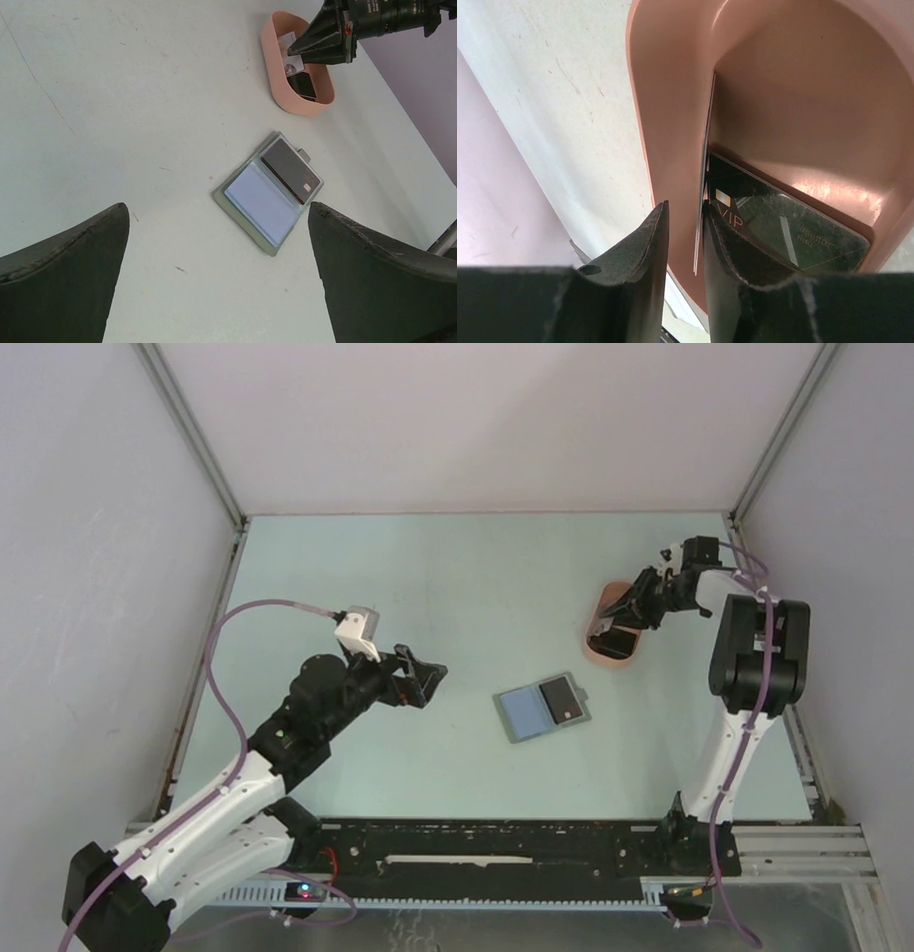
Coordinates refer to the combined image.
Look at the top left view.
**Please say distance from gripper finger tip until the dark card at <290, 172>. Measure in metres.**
0.291 m

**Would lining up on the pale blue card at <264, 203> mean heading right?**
yep

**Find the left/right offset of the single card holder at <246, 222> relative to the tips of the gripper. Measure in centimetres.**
right by 3.2 cm

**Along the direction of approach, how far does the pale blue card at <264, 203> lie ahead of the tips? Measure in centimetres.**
13.5 cm

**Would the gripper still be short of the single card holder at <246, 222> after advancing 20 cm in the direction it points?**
nope

